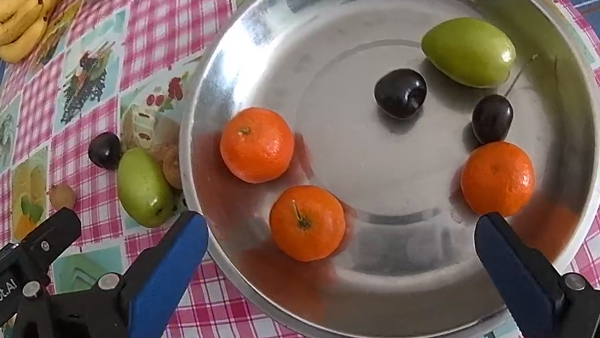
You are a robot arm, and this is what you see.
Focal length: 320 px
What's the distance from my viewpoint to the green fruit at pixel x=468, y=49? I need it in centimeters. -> 15.4cm
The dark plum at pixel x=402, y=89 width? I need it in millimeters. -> 28mm
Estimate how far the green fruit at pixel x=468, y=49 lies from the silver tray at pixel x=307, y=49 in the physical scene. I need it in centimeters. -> 10.4cm
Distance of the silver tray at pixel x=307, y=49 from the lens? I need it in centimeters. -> 20.7cm
